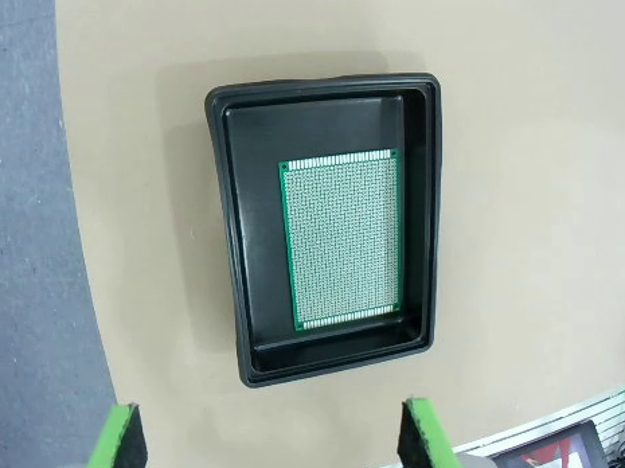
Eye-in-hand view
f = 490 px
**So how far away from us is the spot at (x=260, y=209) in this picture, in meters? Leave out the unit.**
0.302

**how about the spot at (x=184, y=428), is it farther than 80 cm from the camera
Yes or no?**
No

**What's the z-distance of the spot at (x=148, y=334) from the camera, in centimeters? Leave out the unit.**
31.1

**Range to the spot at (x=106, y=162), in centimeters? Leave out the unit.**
27.0

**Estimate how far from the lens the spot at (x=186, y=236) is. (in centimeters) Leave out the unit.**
29.8

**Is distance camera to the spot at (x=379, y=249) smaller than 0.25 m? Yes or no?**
No

